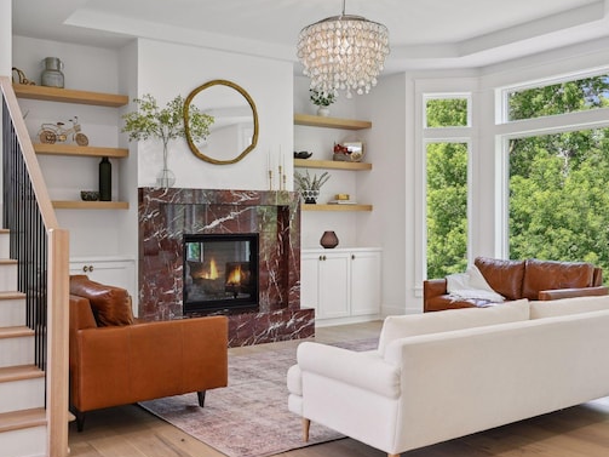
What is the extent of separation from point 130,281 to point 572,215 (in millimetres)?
4652

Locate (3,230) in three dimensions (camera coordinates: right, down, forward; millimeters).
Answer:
(-1955, 16, 4520)

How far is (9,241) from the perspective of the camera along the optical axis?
4.56 m

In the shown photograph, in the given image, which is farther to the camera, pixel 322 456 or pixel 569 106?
pixel 569 106

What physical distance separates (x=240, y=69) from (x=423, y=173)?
2548 mm

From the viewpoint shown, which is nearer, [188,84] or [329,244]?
[188,84]

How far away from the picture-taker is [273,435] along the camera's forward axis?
156 inches

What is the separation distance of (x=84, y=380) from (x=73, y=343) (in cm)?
22

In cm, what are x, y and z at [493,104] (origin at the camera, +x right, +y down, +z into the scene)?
(221, -145, 796)

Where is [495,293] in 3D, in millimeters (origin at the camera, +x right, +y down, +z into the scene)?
(1901, 650, 6751)

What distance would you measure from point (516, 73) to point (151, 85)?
400 cm

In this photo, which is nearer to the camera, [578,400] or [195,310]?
[578,400]

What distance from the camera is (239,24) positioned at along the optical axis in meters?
6.78

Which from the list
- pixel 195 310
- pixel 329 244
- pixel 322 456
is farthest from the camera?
pixel 329 244

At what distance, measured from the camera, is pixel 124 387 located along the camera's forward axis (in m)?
4.04

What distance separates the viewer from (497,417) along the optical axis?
3596 mm

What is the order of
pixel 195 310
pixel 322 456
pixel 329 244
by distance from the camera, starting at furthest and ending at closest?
pixel 329 244
pixel 195 310
pixel 322 456

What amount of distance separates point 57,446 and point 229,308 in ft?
12.0

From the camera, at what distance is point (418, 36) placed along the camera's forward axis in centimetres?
729

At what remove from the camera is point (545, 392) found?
3.83 m

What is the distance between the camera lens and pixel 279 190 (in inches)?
295

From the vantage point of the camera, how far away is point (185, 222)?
689 cm

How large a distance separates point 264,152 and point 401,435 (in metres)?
4.72
